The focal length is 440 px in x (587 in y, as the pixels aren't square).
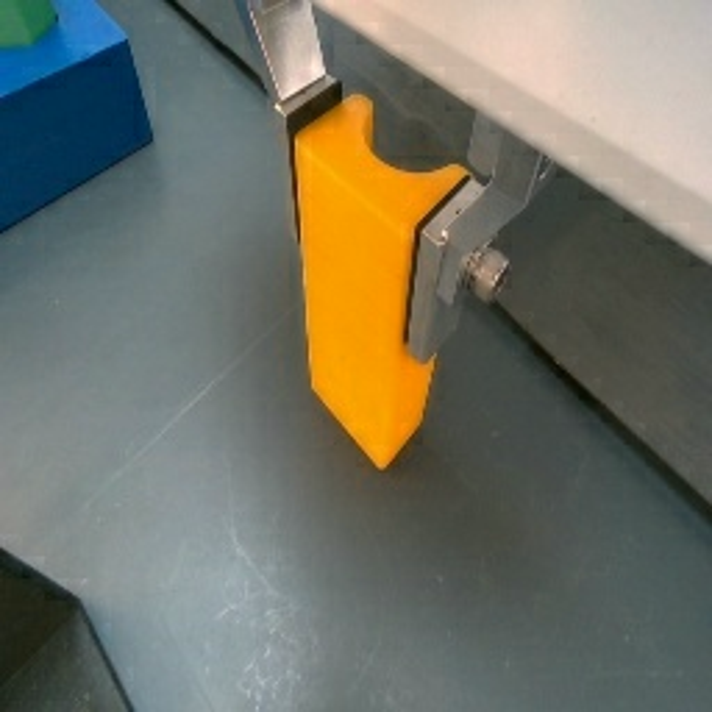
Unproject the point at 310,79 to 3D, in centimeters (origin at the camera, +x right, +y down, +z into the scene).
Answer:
(-1.1, -6.3, 13.0)

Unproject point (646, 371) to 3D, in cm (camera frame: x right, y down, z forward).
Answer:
(13.6, 0.5, 19.5)

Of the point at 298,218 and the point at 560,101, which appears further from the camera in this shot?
the point at 298,218

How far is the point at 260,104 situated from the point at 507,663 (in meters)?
0.287

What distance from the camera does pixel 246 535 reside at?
17.7 centimetres

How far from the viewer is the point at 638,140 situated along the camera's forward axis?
61 millimetres

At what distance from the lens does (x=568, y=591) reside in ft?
0.575

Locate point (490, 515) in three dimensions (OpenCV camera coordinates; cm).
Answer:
(6.2, 5.2, 18.7)

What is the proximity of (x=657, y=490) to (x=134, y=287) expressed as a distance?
26.6cm

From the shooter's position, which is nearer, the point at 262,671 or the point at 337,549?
the point at 262,671

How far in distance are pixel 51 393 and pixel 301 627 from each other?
13.9 cm

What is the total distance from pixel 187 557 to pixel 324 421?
0.071m

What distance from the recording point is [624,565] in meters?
0.181

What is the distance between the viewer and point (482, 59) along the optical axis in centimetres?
7.2

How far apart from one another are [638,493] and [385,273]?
155 millimetres

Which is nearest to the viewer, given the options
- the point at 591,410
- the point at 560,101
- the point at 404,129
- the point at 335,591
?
the point at 560,101

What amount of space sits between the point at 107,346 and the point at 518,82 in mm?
204

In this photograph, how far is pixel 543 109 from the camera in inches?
2.69

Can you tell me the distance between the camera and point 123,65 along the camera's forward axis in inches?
9.55

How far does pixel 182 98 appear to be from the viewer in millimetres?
299

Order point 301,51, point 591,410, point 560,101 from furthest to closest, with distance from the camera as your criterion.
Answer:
point 591,410
point 301,51
point 560,101

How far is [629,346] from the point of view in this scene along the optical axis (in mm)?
198

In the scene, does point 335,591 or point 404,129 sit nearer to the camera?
point 335,591
